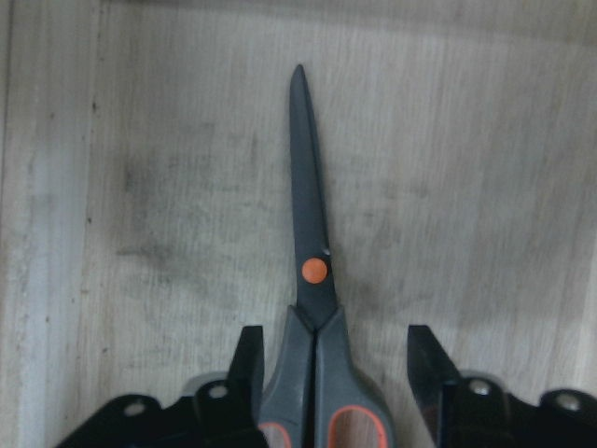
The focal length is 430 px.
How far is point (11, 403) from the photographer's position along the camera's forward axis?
0.142 metres

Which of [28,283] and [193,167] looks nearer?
[28,283]

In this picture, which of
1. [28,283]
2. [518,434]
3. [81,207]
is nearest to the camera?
[518,434]

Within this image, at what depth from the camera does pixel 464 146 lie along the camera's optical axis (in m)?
0.169

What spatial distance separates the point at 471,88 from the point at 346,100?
0.049 metres

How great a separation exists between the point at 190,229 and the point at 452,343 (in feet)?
0.378

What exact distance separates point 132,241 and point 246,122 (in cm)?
6.4

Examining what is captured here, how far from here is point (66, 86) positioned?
149mm

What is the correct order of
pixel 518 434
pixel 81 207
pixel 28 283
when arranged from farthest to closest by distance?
pixel 81 207
pixel 28 283
pixel 518 434

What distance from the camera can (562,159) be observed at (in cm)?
17.1

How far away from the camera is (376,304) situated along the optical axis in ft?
0.567

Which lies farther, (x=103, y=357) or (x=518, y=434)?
(x=103, y=357)

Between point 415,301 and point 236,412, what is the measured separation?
96mm

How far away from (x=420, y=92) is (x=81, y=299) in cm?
15.4

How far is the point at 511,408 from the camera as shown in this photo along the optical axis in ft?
0.347

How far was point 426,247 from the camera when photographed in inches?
6.76

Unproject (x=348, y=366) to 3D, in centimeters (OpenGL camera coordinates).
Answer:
(1.7, -5.4, -16.1)

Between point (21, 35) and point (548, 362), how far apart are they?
0.747ft

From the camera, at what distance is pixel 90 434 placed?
0.095 m

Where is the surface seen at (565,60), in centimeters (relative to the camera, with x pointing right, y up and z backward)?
(10.2, 6.3, -16.7)

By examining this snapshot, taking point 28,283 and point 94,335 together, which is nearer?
point 28,283

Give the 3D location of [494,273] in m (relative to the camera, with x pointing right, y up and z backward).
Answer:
(0.078, -0.021, -0.175)

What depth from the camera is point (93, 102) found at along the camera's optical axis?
163mm
